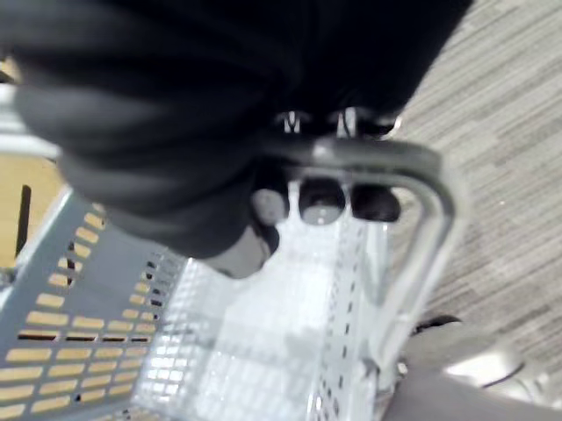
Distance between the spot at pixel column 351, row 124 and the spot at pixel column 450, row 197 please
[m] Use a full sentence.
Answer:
The distance from the spot at pixel column 351, row 124 to the spot at pixel column 450, row 197 is 0.045 metres.
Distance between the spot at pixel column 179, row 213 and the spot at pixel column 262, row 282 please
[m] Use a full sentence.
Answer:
The distance from the spot at pixel column 179, row 213 to the spot at pixel column 262, row 282 is 0.262 metres.
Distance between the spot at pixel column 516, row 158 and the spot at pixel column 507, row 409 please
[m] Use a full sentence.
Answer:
The distance from the spot at pixel column 516, row 158 to the spot at pixel column 507, row 409 is 0.611 metres.
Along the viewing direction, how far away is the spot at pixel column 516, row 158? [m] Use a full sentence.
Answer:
The camera is separated from the spot at pixel column 516, row 158 by 0.557 metres.
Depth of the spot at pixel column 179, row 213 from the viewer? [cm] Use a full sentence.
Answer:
From the viewpoint of this photo, the spot at pixel column 179, row 213 is 6.3 centimetres away.
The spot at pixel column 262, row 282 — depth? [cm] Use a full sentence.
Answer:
The spot at pixel column 262, row 282 lies at roughly 31.4 centimetres from the camera.
